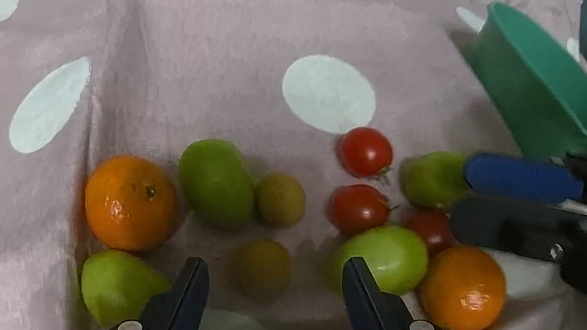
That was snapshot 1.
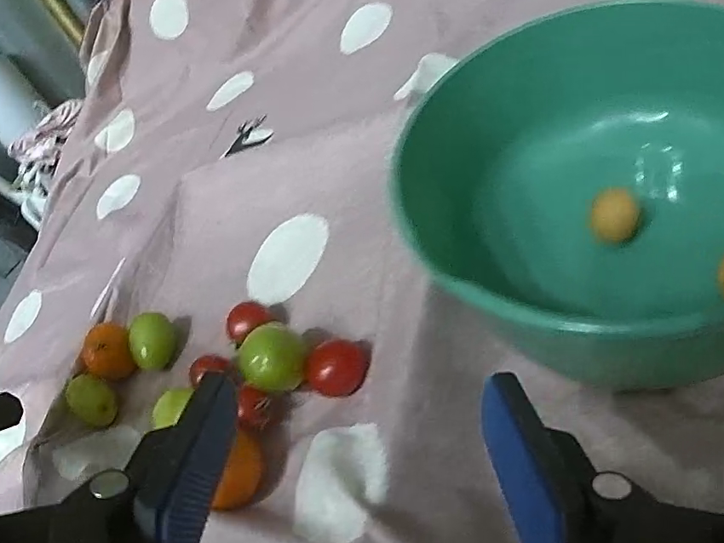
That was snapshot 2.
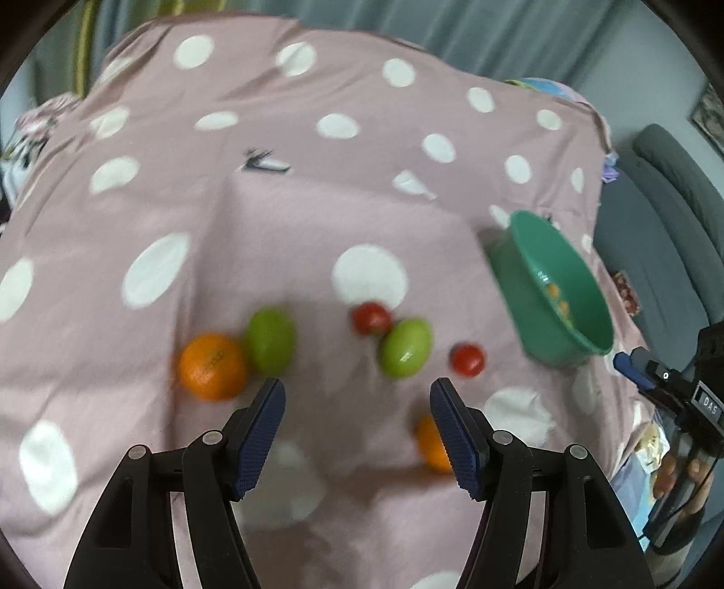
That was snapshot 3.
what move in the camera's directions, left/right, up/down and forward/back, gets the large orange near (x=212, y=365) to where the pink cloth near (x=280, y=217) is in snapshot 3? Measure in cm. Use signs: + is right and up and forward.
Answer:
(+0.8, +11.9, +10.8)
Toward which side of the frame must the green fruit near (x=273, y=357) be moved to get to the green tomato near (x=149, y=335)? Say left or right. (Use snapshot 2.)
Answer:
left
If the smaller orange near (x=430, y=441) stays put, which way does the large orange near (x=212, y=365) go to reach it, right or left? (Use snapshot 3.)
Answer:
right
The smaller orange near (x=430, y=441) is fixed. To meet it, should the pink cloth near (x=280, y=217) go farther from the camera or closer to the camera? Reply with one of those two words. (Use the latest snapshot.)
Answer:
closer
